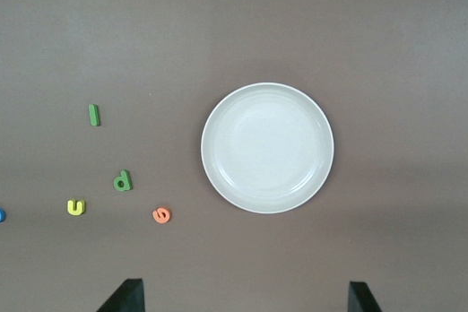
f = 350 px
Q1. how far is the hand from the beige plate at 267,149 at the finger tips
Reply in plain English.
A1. Straight-line range from the fingertips to the beige plate at 267,149: 38.4 cm.

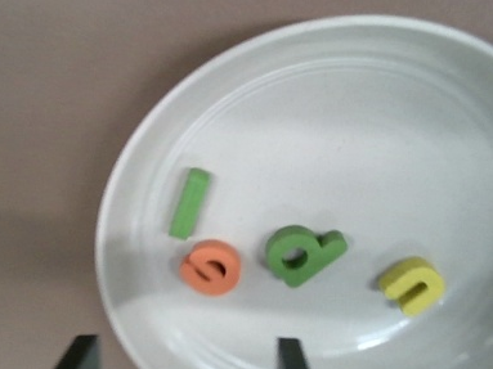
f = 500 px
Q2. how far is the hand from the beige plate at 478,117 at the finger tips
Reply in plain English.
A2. Straight-line range from the fingertips to the beige plate at 478,117: 14.2 cm.

